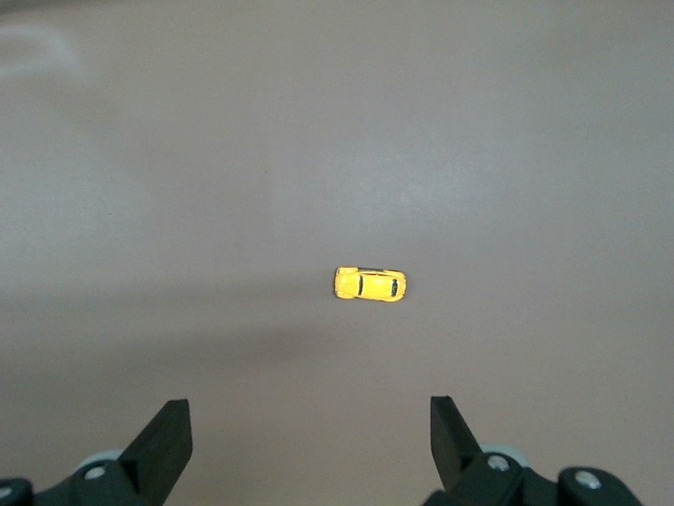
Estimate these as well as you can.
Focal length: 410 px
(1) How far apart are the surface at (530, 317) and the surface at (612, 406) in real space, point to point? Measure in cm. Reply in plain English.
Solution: The direct distance between the surface at (530, 317) and the surface at (612, 406) works out to 19.8 cm.
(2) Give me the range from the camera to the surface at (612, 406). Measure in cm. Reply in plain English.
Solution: The image puts the surface at (612, 406) at a depth of 64.5 cm.
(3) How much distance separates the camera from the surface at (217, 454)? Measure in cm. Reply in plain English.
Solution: Relative to the camera, the surface at (217, 454) sits at a depth of 65.4 cm.
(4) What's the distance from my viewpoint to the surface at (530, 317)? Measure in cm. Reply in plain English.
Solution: The camera depth at the surface at (530, 317) is 63.7 cm.
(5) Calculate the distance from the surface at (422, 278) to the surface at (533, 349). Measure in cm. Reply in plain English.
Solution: Measured in 3D, the distance from the surface at (422, 278) to the surface at (533, 349) is 20.9 cm.
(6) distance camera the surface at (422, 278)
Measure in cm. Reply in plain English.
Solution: In this image, the depth of the surface at (422, 278) is roughly 63.4 cm.
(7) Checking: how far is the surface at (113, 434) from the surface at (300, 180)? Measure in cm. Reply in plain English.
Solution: distance from the surface at (113, 434) to the surface at (300, 180) is roughly 50.8 cm
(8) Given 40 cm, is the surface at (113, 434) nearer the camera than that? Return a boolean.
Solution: false
